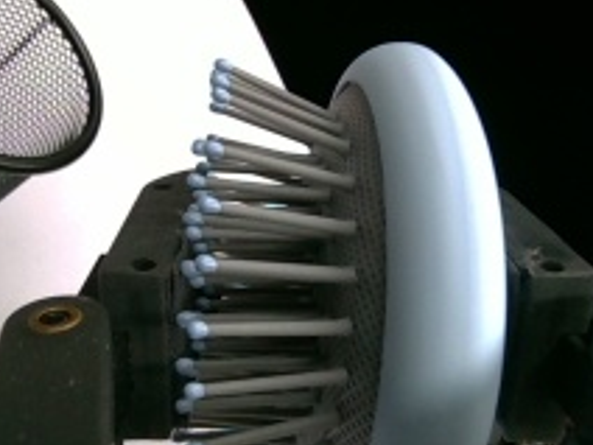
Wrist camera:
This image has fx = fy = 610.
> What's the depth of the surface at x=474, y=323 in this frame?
7.6 cm.
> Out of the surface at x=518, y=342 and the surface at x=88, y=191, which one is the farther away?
The surface at x=88, y=191.
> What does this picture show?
A close view of a light blue brush with grey, ball-tipped bristles, held between the black parts of a gripper.
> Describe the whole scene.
A pale blue brush sits on its side between black gripper parts, with its grey bristles pointing left. Part of a black mesh object shows in the upper left against a bright white surface. The upper right of the background is very dark.
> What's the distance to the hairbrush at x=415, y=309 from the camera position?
7.8 cm.
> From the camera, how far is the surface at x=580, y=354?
8.0 cm.
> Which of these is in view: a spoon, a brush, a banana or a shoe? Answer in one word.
Brush
